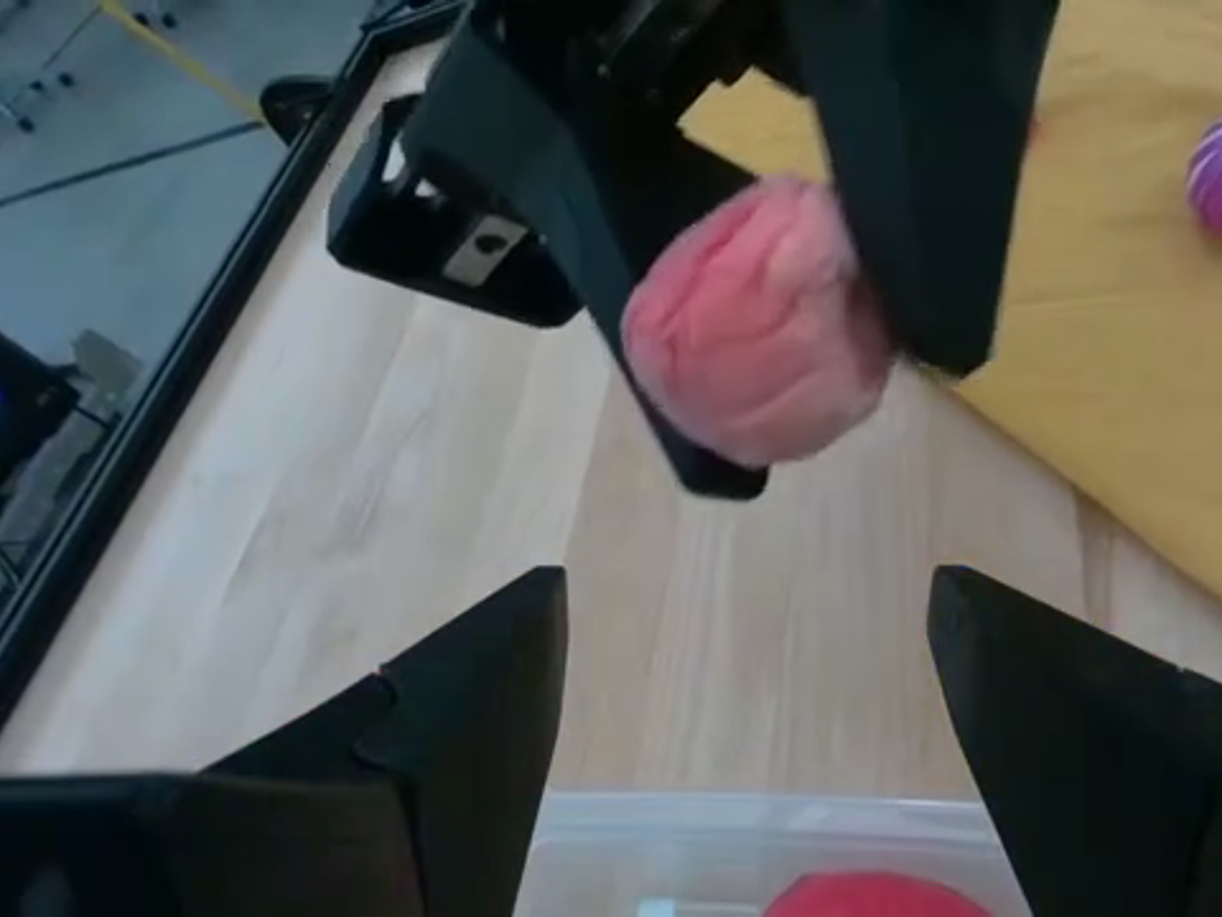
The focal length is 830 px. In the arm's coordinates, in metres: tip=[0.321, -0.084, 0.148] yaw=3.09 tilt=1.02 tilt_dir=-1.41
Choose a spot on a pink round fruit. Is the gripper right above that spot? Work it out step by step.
Pink round fruit: at (757, 355)
Where the gripper would land: (877, 804)
Offset right in the image ≈ 0.012 m, after correcting for the viewing angle (in raw pixels, the point is left of the landing spot)
Offset up in the image ≈ 0.005 m
Image right, in the arm's axes = (cos(yaw), sin(yaw)) = (cos(3.09), sin(3.09)) = (-0.999, 0.052)
Image up, in the arm's axes = (-sin(yaw), cos(yaw)) = (-0.052, -0.999)
Move = offset right × image right + offset up × image up = 0.012 × (-0.999, 0.052) + 0.005 × (-0.052, -0.999) = (-0.012, -0.004) m
Goal = tip + move = (0.321, -0.084) + (-0.012, -0.004) = (0.309, -0.088) m
Distance to move = √((-0.012)² + (-0.004)²) = 0.013 m
Lined up (within 0.02 m)? 0.013 < 0.02, so yes
